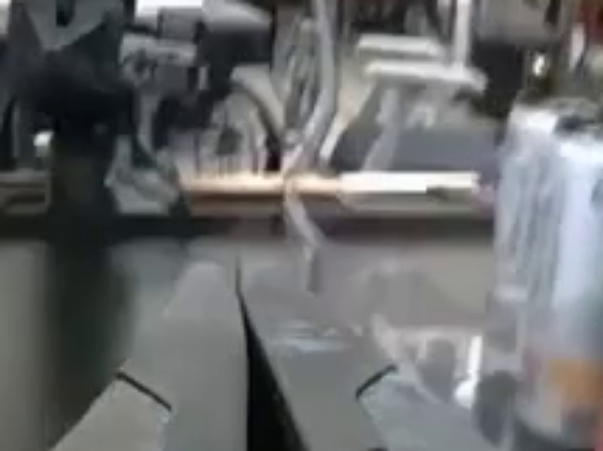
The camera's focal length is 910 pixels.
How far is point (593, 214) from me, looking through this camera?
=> 44.8 centimeters
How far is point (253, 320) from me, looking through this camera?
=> 8.9 centimeters
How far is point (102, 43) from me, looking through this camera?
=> 54.8 centimeters
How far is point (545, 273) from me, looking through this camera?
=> 47.6 centimeters
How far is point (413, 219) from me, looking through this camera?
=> 83.6 centimeters
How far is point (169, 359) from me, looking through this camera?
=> 7.8 centimeters
